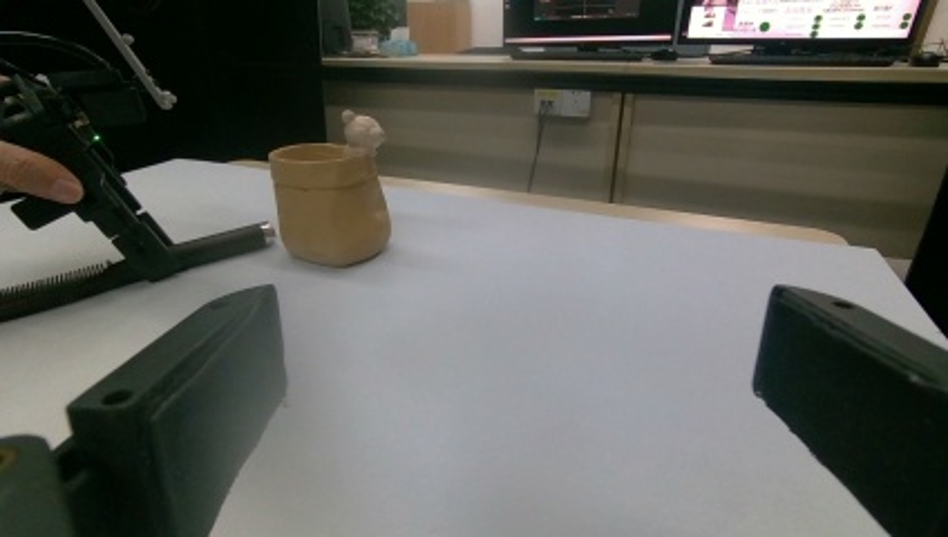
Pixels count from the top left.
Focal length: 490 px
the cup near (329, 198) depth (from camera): 34 cm
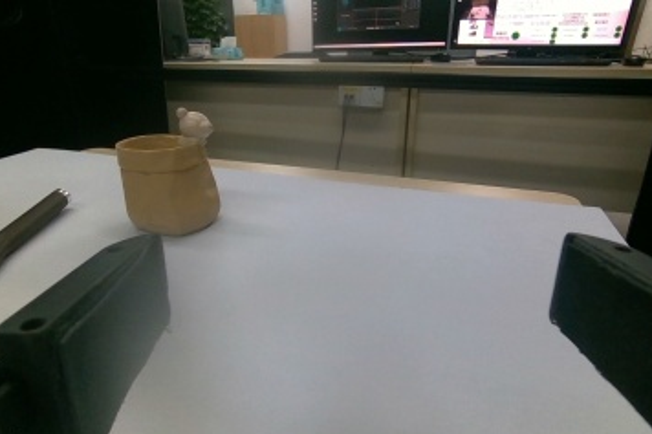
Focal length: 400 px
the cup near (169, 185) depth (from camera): 33 cm
